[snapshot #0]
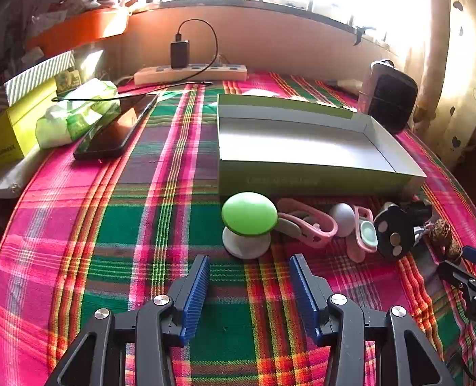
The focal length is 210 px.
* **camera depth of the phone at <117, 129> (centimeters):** 23.1
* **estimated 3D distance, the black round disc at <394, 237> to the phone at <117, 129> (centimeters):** 32.0
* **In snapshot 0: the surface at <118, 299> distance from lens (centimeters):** 10.4
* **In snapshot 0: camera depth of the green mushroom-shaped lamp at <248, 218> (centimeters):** 12.0
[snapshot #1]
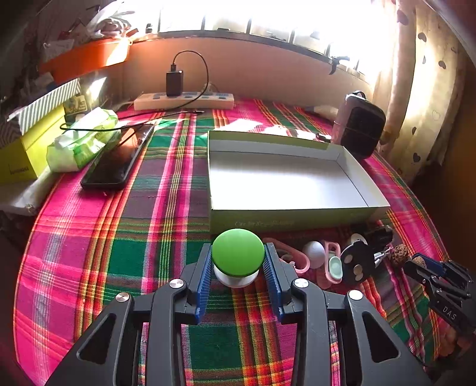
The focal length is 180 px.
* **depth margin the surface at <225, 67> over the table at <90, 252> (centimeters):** 31.8
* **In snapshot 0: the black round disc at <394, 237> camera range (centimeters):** 12.6
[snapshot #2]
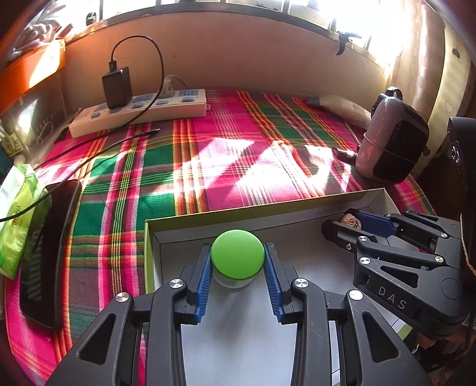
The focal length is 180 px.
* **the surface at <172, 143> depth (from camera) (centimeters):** 21.2
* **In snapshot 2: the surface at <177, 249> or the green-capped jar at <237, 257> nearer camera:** green-capped jar at <237, 257>
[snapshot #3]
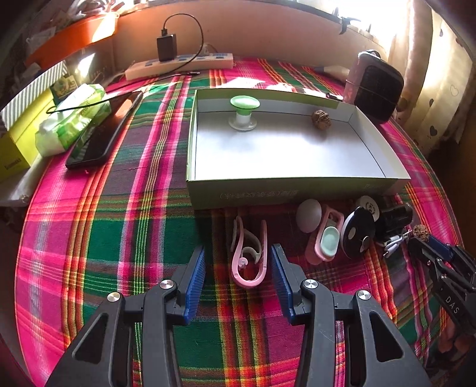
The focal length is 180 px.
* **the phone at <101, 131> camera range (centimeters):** 18.6
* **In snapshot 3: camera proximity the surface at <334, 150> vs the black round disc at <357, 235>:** black round disc at <357, 235>
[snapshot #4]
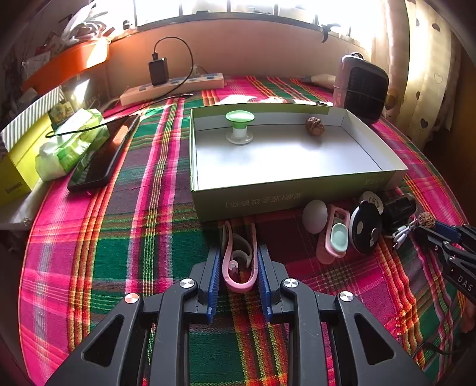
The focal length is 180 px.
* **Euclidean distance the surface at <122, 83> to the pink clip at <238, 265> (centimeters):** 61.3
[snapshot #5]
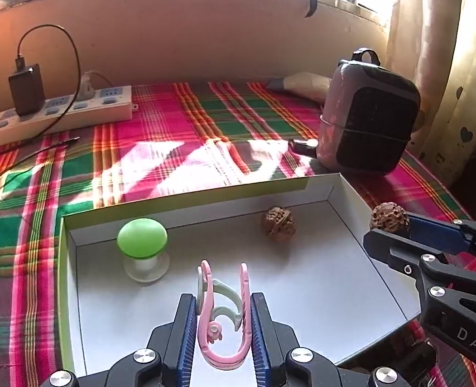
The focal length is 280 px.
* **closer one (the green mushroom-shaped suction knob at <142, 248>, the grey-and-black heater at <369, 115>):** green mushroom-shaped suction knob
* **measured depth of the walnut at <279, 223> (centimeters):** 20.8
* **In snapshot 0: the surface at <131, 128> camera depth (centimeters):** 22.2
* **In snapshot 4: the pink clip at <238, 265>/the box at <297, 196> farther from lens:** box
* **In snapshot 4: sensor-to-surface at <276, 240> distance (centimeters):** 13.5
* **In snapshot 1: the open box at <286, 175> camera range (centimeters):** 24.9
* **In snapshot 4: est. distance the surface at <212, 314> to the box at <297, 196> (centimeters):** 10.3
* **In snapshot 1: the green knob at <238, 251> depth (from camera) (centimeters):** 10.8
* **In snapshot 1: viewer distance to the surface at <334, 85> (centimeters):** 48.6
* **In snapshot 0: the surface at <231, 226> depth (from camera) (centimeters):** 11.6
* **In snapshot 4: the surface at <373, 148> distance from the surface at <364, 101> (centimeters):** 12.9
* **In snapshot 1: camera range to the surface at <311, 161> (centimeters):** 28.7
